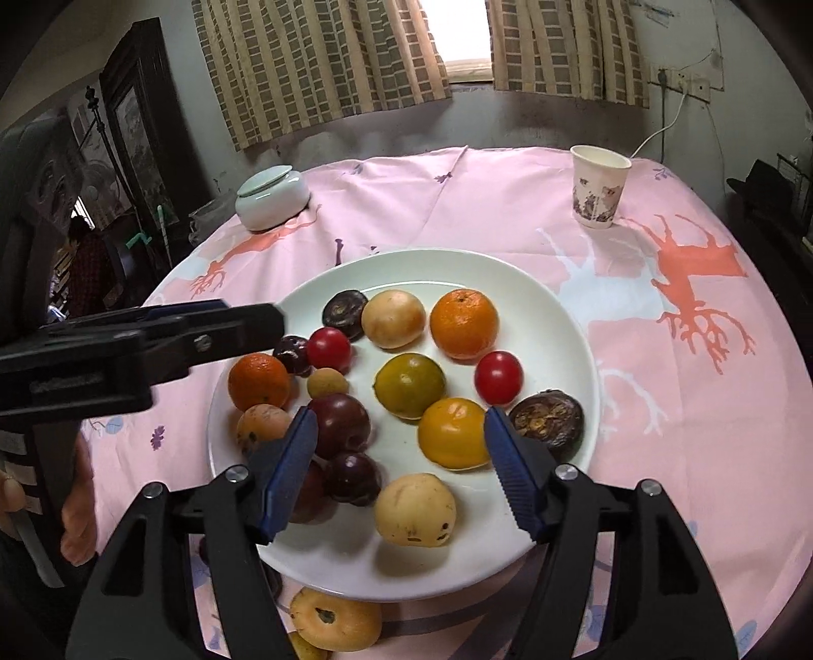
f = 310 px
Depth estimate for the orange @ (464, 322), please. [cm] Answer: 18.9
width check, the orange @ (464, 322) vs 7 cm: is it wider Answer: no
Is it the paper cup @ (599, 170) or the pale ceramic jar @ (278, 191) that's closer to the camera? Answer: paper cup
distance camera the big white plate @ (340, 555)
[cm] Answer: 13.2
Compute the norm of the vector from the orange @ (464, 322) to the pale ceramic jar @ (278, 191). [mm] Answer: 422
